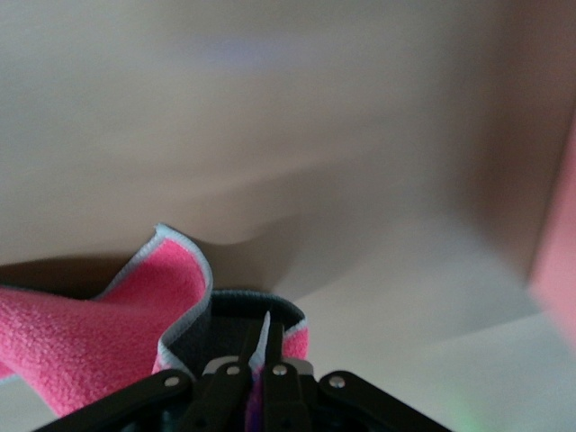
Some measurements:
What distance separates the point at <540, 193> from the camera?
[A] 9.3in [B] 45.0in [C] 20.5in [D] 4.2in
Answer:
[A]
Between the point at <364, 397> and the point at <153, 201>, which is further from where the shot was taken?
[A] the point at <364, 397> [B] the point at <153, 201>
Answer:
[B]
Now determine: the point at <531, 293> or the point at <52, 143>, which is farther from the camera?
[A] the point at <531, 293> [B] the point at <52, 143>
Answer:
[A]
Estimate the camera's range to the point at <225, 389>.
[A] 0.9in [B] 0.4in [C] 4.2in [D] 1.9in
Answer:
[C]
distance camera the point at <55, 373>
[A] 4.7in [B] 12.9in [C] 6.6in [D] 9.2in
Answer:
[C]
